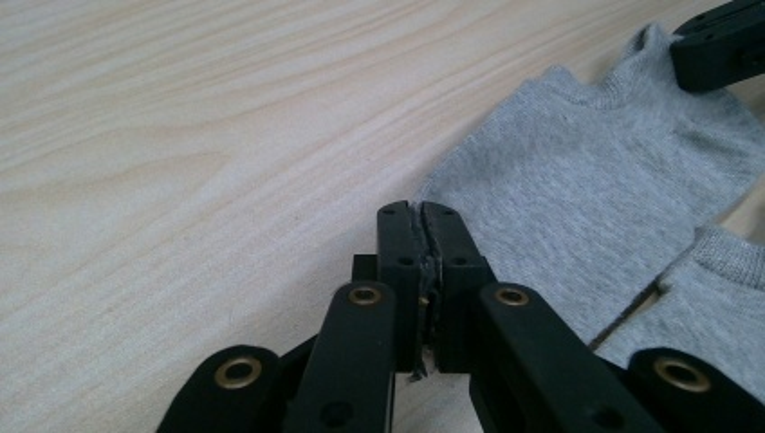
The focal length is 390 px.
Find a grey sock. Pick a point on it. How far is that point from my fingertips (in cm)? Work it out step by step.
Where the fingertips would meet: at (415, 242), depth: about 11.4 cm
Grey sock: at (598, 166), depth: about 13.5 cm
Ahead = object depth - fingertip depth = 13.5 - 11.4 = 2.1 cm
Right of the fingertips: about 6.5 cm
Down from the fingertips: about -2.5 cm
Distance = sqrt(ahead^2 + right^2 + down^2) = sqrt(2.1^2 + 6.5^2 + (-2.5)^2) = 7.3 cm
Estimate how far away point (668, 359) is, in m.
0.057
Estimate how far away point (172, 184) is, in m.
0.122
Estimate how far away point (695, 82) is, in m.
0.156
